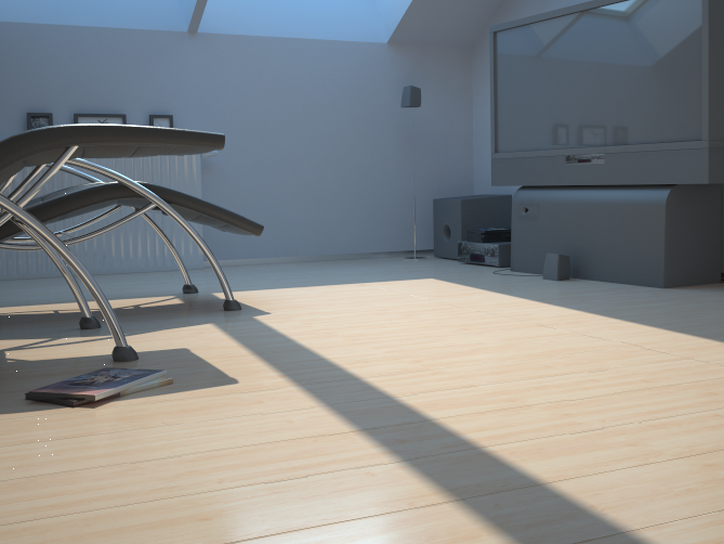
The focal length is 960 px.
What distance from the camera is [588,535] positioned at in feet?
4.58

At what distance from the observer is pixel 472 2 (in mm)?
6419

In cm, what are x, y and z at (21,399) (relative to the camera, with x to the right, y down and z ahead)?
(-84, 31, 247)

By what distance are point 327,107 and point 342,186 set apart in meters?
0.55

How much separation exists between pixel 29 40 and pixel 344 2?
2.12 metres

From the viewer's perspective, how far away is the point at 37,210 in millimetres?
3809

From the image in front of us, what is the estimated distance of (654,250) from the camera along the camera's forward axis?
14.8 feet

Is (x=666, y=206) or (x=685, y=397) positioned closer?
(x=685, y=397)

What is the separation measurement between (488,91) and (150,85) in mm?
2322

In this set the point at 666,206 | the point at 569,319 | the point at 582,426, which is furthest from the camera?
the point at 666,206

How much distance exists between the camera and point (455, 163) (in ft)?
22.8

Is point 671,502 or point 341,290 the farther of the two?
point 341,290

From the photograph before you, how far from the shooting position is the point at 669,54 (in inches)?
174

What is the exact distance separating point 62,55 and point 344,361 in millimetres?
3822

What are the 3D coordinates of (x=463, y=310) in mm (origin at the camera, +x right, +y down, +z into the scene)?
(414, 156, 3891)

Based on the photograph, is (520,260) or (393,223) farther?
(393,223)

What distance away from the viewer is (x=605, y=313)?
3.69 metres

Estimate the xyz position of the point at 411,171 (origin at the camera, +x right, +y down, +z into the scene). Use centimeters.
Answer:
(36, -72, 682)

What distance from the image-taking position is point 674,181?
174 inches

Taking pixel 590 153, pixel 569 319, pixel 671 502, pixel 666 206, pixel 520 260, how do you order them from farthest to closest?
pixel 520 260
pixel 590 153
pixel 666 206
pixel 569 319
pixel 671 502

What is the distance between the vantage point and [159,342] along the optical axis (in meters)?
3.28

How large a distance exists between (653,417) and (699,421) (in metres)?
0.10

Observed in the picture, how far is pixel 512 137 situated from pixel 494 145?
170mm
